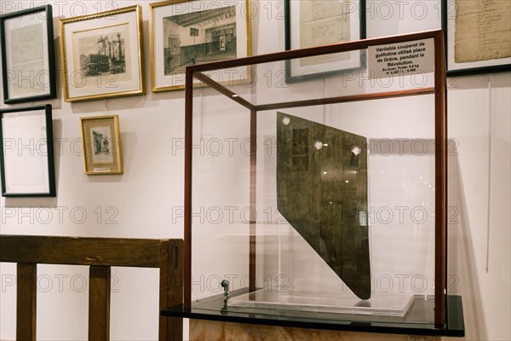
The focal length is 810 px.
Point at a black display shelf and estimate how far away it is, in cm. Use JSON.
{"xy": [330, 318], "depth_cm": 184.7}
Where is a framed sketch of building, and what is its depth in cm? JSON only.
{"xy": [102, 54], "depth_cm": 294.5}
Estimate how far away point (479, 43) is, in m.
2.330
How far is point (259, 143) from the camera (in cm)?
199.3
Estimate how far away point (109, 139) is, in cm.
291.2
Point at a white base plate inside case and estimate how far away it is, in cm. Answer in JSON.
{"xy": [324, 303], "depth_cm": 187.8}
